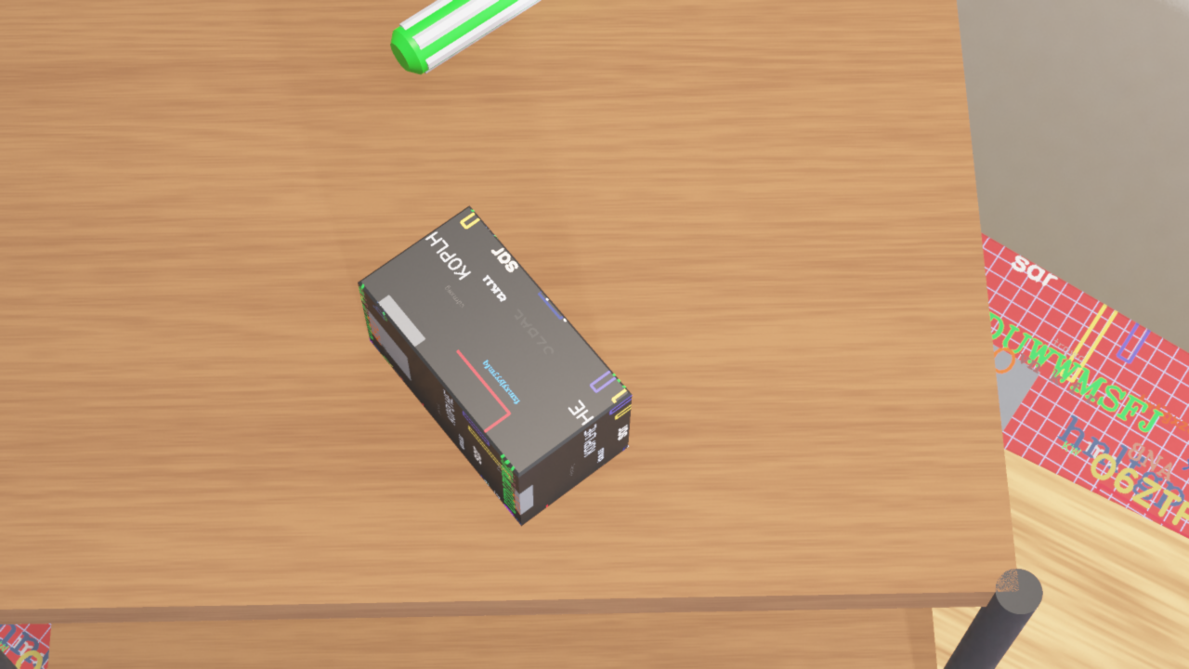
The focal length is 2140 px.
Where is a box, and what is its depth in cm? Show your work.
Pixel: (496, 364)
Edge pixels: (405, 250), (588, 475)
Size in pixels = √((588 − 405)² + (475 − 250)²) = 290 px
True size ≈ 8.5 cm
Depth = focal length × true size / size in pixels = 2140 × 8.5 / 290 = 62.7 cm
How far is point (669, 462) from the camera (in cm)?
63.7
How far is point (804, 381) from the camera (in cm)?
64.8
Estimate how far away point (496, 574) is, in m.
0.623
